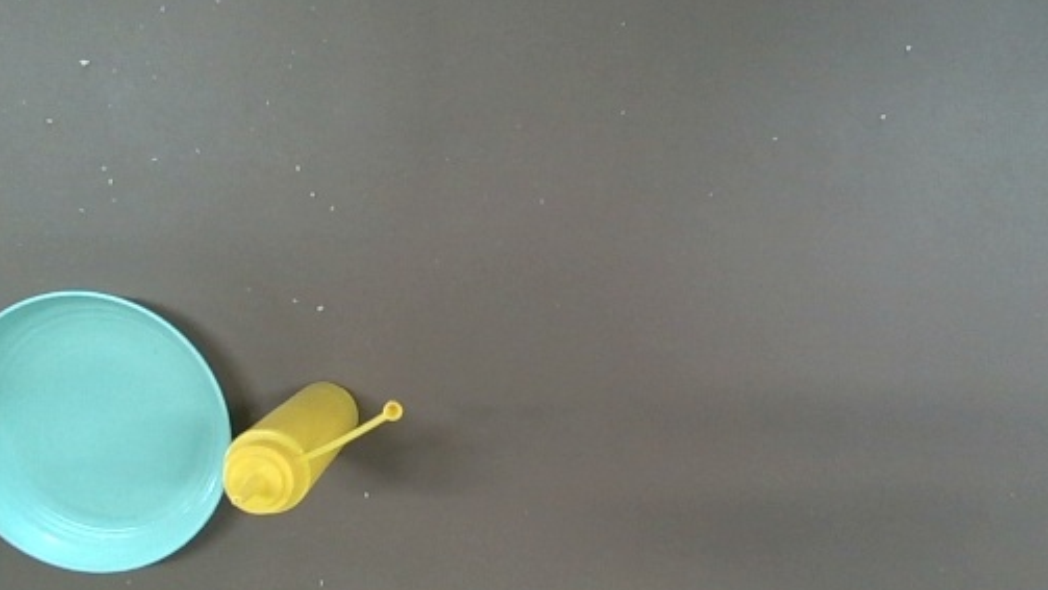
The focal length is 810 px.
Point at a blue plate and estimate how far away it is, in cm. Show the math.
Location: (86, 411)
Opposite edges: (63, 565), (108, 296)
Span in the image = sqrt((108 - 63)^2 + (565 - 296)^2) = 273 px
Real span ≈ 19.5 cm
Distance = focal length * real span / span in the image = 810 * 19.5 / 273 = 57.9 cm
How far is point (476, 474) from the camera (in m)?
0.57
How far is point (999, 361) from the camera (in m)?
0.56
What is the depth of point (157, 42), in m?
0.53
